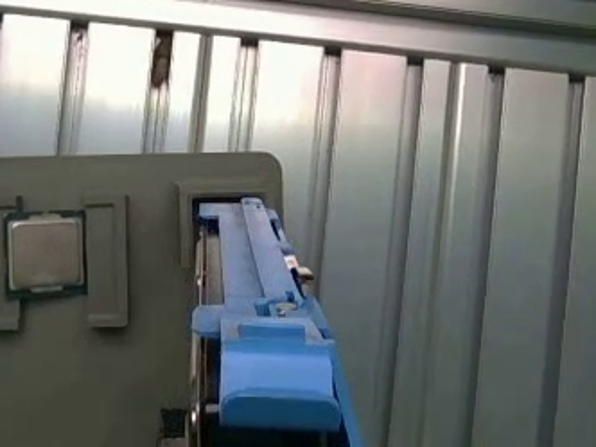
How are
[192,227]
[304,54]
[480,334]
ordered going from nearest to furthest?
1. [192,227]
2. [304,54]
3. [480,334]

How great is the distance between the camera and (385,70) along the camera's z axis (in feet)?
1.12

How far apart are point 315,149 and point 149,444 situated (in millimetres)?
155

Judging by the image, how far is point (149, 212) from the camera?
31.6cm

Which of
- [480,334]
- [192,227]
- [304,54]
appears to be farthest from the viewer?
[480,334]

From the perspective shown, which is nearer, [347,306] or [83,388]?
[83,388]

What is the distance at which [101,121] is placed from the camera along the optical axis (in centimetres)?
32.0

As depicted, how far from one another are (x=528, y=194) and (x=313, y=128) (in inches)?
4.32

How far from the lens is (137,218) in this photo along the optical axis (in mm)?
315

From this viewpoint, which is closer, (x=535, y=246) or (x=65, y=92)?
(x=65, y=92)

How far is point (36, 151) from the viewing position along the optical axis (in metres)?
0.32

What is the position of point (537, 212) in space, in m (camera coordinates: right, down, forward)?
(0.114, -0.006, 0.358)

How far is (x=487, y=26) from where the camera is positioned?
1.138 ft

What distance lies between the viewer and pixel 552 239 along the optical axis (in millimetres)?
360

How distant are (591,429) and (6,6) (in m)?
0.34

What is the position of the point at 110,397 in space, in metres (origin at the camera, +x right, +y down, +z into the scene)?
(-0.085, 0.078, 0.319)

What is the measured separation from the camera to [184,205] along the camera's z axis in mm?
311

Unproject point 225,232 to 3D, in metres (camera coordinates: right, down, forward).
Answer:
(-0.019, 0.002, 0.185)

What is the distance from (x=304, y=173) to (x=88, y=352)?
129mm

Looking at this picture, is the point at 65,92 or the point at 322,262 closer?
the point at 65,92

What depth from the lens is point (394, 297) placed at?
1.145 feet

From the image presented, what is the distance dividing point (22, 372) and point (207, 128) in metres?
0.14

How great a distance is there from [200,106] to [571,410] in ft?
0.76
